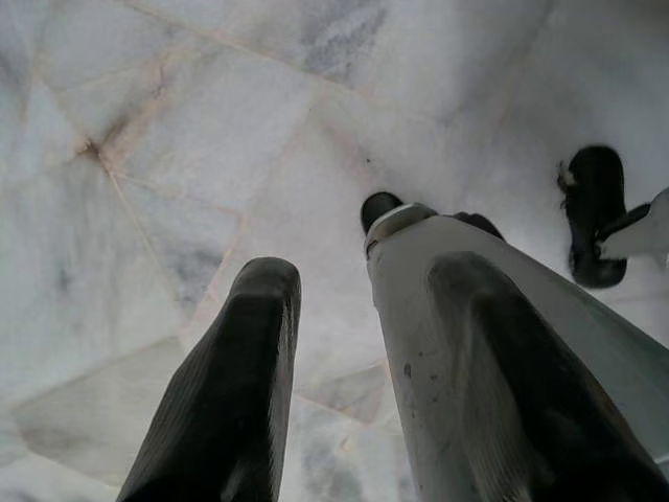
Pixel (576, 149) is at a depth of 0.586 m.
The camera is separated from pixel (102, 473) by 0.773 m.
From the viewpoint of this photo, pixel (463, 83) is 0.584 m away.
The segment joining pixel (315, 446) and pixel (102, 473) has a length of 0.415 m.
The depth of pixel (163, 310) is 0.678 m.
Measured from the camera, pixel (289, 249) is 0.637 m away.
